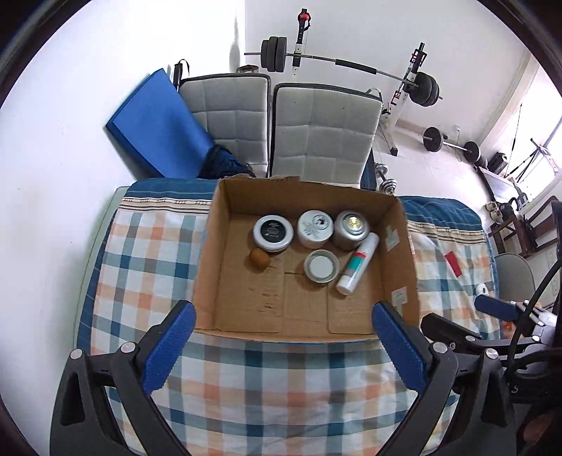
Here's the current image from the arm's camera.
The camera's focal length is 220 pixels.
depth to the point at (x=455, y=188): 160.6 centimetres.
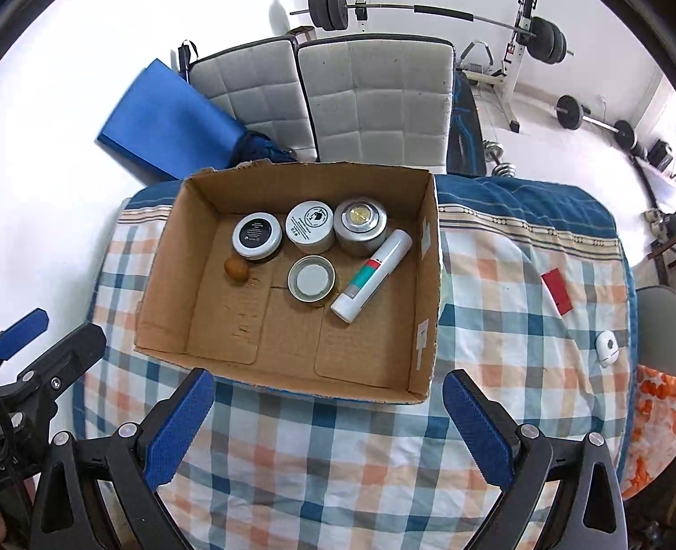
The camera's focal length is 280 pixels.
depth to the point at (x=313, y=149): 88.2 centimetres.
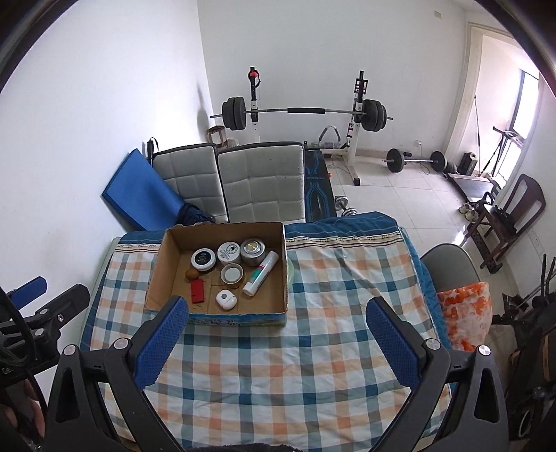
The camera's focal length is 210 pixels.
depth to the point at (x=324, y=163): 187.8 centimetres.
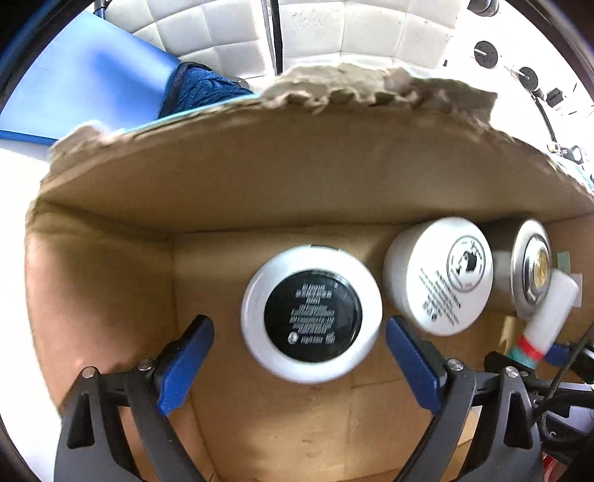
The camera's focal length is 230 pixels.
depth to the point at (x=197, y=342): 9.5 centimetres.
